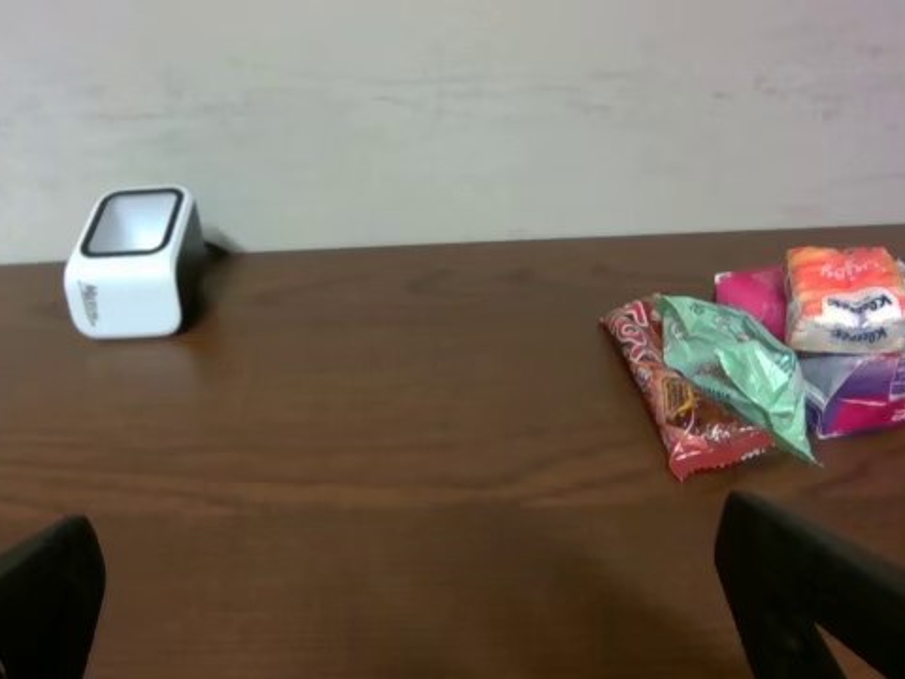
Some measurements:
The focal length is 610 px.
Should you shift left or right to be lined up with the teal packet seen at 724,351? Right.
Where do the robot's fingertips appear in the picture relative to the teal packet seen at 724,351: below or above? Below.
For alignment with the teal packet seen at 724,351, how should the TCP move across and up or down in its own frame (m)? 0.187 metres to the right, then 0.080 metres down.
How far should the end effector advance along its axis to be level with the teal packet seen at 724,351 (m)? 0.242 metres.
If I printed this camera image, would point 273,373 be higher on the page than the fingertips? Yes.
